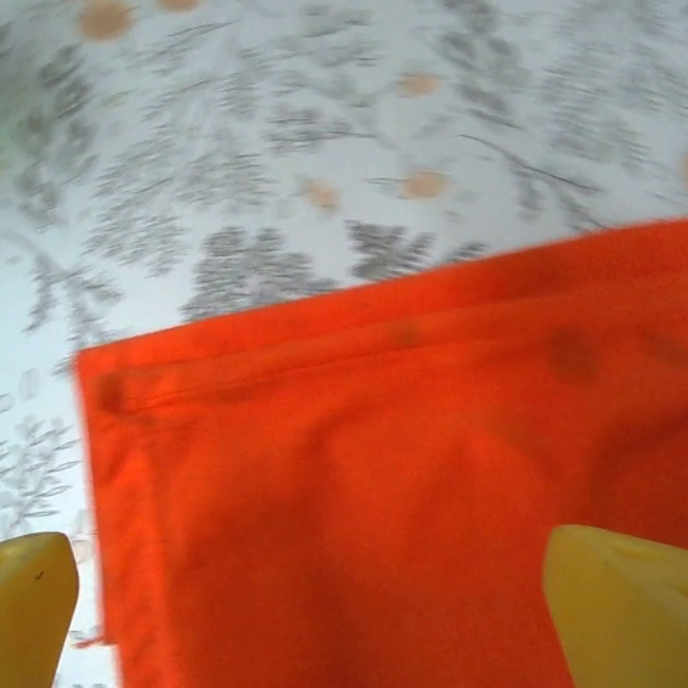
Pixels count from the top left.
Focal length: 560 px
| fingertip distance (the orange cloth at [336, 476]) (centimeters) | 8.7 |
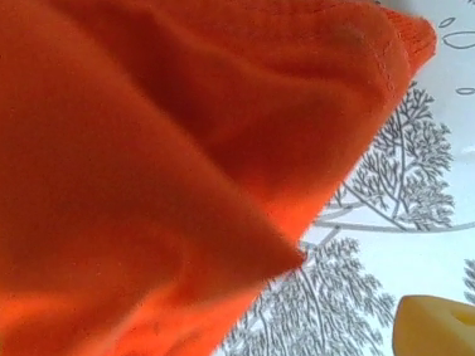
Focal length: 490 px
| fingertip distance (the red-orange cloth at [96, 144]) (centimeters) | 4.1 |
